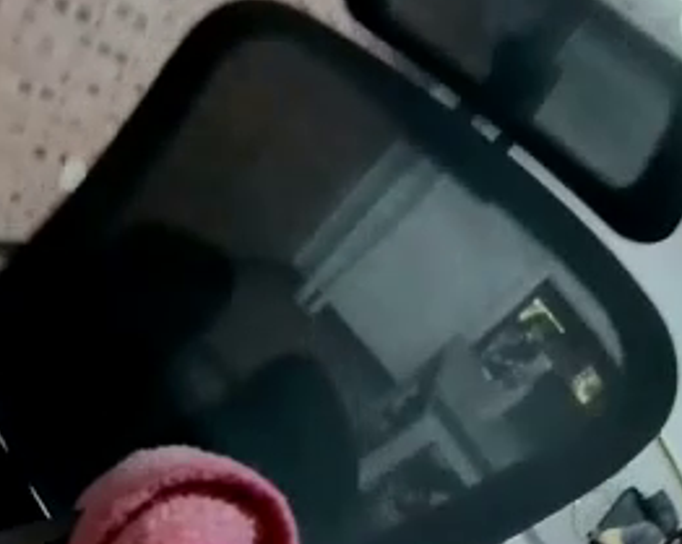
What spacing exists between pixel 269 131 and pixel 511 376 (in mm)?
278

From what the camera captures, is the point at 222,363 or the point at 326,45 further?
the point at 326,45

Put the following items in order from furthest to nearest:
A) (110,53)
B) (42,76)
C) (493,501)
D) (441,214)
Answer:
(110,53), (42,76), (441,214), (493,501)

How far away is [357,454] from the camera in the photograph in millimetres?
280

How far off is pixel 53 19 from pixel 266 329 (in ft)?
3.445

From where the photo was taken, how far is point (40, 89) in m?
0.834

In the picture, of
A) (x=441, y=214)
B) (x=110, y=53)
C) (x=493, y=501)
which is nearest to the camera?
(x=493, y=501)

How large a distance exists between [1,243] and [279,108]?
1289mm

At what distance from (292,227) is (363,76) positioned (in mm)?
161

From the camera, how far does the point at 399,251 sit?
331mm

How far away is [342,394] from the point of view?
0.292m

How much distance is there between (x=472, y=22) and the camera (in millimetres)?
371

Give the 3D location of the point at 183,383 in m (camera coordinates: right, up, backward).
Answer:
(-0.119, -0.089, -0.286)

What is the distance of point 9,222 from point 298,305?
1.284m

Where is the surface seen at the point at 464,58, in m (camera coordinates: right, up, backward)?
(0.127, 0.196, -0.382)

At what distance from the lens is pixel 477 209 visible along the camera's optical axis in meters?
0.341

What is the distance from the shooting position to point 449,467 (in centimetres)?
28.2

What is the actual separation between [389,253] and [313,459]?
16.6cm

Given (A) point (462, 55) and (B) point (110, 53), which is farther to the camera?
(B) point (110, 53)

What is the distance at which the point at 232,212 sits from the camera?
13.06 inches

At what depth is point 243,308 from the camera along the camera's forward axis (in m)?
0.307

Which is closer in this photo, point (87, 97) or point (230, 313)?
point (230, 313)

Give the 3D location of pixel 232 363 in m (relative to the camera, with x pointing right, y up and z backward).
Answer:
(-0.080, -0.070, -0.293)
